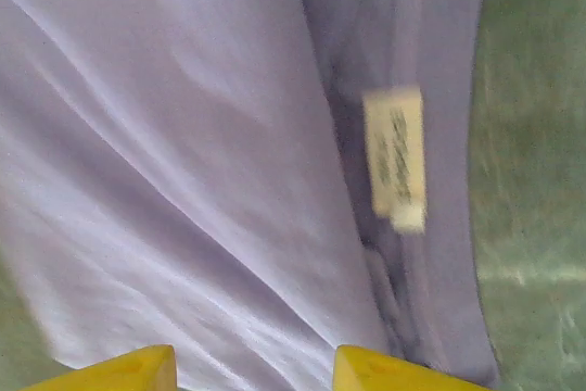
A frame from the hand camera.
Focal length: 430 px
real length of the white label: 4.7 cm
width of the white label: 1.8 cm
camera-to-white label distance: 13.5 cm
